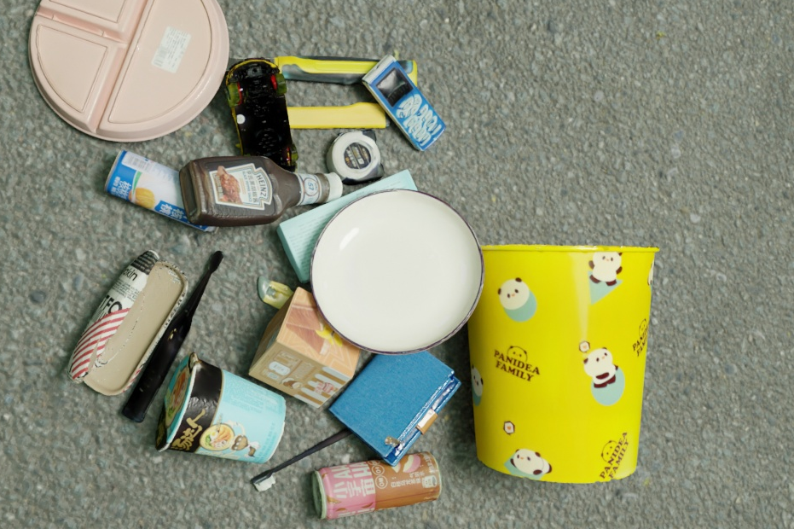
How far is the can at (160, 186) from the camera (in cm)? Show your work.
Edge pixels: (105, 183), (215, 227)
Real size ≈ 13.6 cm
Apparent size = √((215 − 105)² + (227 − 183)²) = 118 px
Focal length ≈ 780 px
Distance from the camera = focal length × real size / apparent size = 780 × 13.6 / 118 = 89.9 cm
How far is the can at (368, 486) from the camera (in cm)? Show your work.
Edge pixels: (313, 496), (439, 472)
Real size ≈ 15.2 cm
Apparent size = √((439 − 313)² + (496 − 472)²) = 128 px
Distance from the camera = focal length × real size / apparent size = 780 × 15.2 / 128 = 92.6 cm
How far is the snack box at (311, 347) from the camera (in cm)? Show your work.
Edge pixels: (310, 292), (264, 383)
Real size ≈ 11.6 cm
Apparent size = √((310 − 264)² + (383 − 292)²) = 102 px
Distance from the camera = focal length × real size / apparent size = 780 × 11.6 / 102 = 88.7 cm
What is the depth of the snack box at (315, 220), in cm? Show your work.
Edge pixels: (283, 247), (417, 189)
Real size ≈ 17.6 cm
Apparent size = √((417 − 283)² + (247 − 189)²) = 146 px
Distance from the camera = focal length × real size / apparent size = 780 × 17.6 / 146 = 94.0 cm
